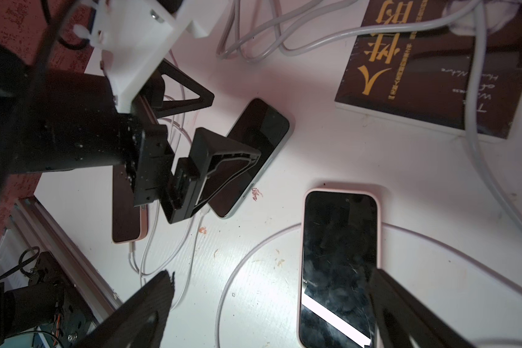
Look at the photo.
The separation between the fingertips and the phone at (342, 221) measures 13.3 cm.
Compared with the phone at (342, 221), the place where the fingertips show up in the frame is lower.
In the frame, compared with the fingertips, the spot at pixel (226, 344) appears lower.
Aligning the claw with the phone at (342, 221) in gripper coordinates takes 7.3 cm to the right and 5.2 cm down.
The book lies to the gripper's right.
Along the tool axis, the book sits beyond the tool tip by 16.2 cm.
